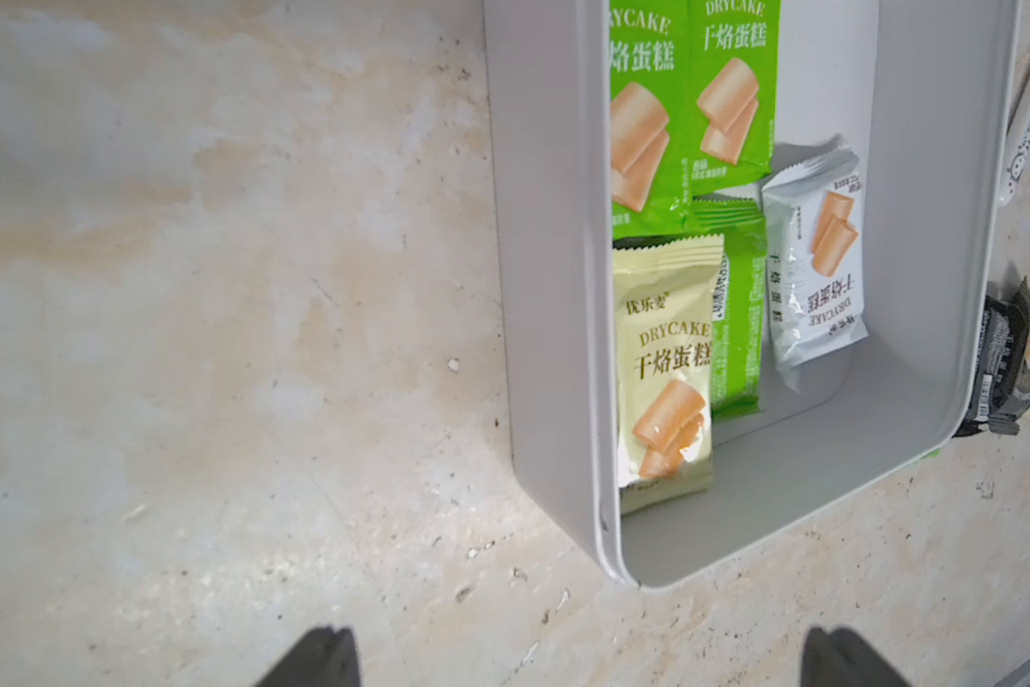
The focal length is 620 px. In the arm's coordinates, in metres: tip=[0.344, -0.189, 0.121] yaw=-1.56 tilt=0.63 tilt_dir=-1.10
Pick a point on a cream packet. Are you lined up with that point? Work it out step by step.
Cream packet: at (663, 369)
Where the gripper would land if it went straight down: (359, 401)
Gap right in the image ≈ 0.084 m
Gap up in the image ≈ 0.003 m
Image right, in the arm's axes = (cos(yaw), sin(yaw)) = (cos(-1.56), sin(-1.56)) = (0.011, -1.000)
Image up, in the arm's axes = (-sin(yaw), cos(yaw)) = (1.000, 0.011)
Move = gap right × image right + gap up × image up = 0.084 × (0.011, -1.000) + 0.003 × (1.000, 0.011) = (0.004, -0.084) m
New position = tip + move = (0.344, -0.189) + (0.004, -0.084) = (0.348, -0.273) m
Length of the move = √(0.004² + (-0.084)²) = 0.084 m
Lined up (within 0.02 m)? 0.084 ≥ 0.02, so no
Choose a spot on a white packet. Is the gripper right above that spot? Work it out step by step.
White packet: at (819, 252)
Where the gripper would land if it went straight down: (359, 401)
Gap right in the image ≈ 0.173 m
Gap up in the image ≈ 0.028 m
Image right, in the arm's axes = (cos(yaw), sin(yaw)) = (cos(-1.56), sin(-1.56)) = (0.011, -1.000)
Image up, in the arm's axes = (-sin(yaw), cos(yaw)) = (1.000, 0.011)
Move = gap right × image right + gap up × image up = 0.173 × (0.011, -1.000) + 0.028 × (1.000, 0.011) = (0.030, -0.173) m
New position = tip + move = (0.344, -0.189) + (0.030, -0.173) = (0.374, -0.362) m
Length of the move = √(0.030² + (-0.173)²) = 0.176 m
Lined up (within 0.02 m)? 0.176 ≥ 0.02, so no
